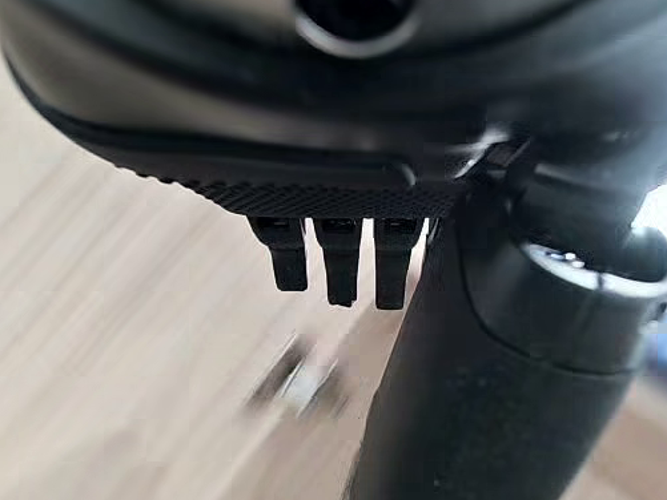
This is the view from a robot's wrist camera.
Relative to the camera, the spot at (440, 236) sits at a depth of 6.9 cm.
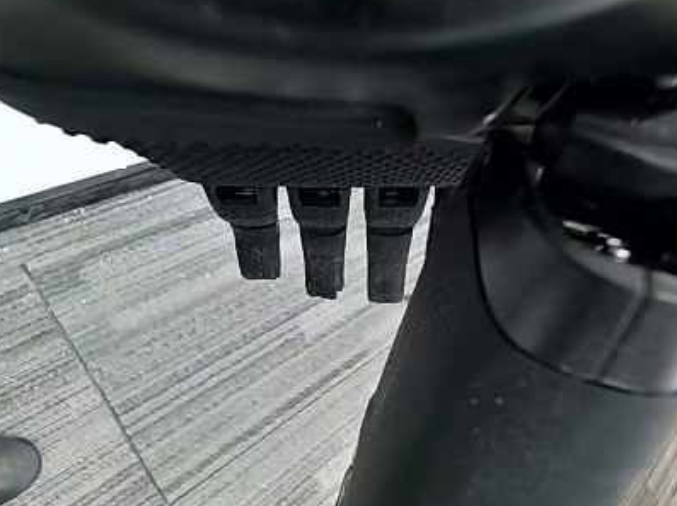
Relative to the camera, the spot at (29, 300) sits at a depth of 54.2 cm.
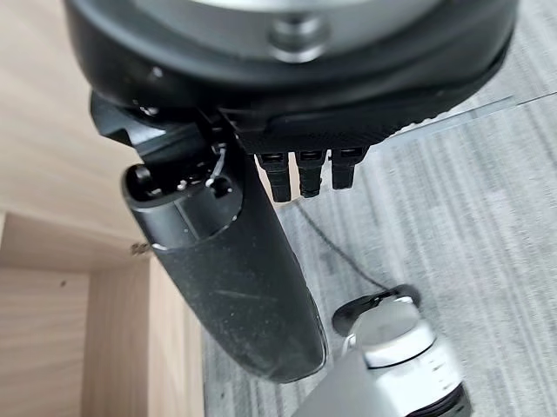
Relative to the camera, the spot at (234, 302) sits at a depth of 8.4 cm.
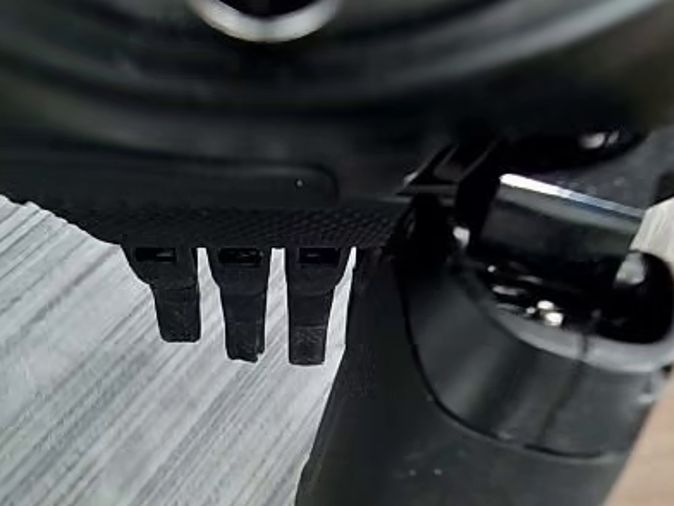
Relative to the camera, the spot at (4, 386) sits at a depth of 51.3 cm.
